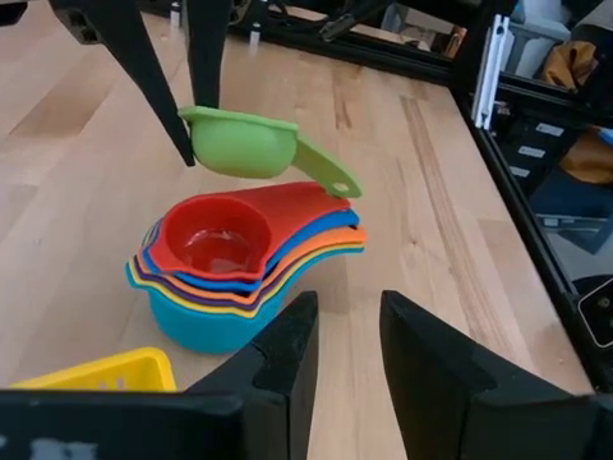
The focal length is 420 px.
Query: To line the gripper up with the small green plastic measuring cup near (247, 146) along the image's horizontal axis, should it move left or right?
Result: left
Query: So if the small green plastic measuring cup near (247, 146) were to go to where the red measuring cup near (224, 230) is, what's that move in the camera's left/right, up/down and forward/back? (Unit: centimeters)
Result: 2.6 cm left, 3.6 cm down, 7.6 cm forward
